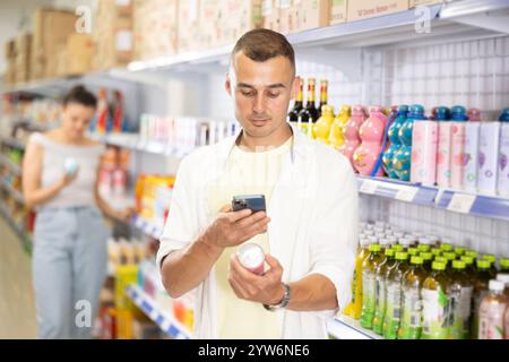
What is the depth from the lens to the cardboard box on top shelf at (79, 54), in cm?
521.1
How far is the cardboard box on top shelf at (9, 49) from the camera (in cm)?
890.6
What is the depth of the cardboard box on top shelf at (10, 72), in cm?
910.9
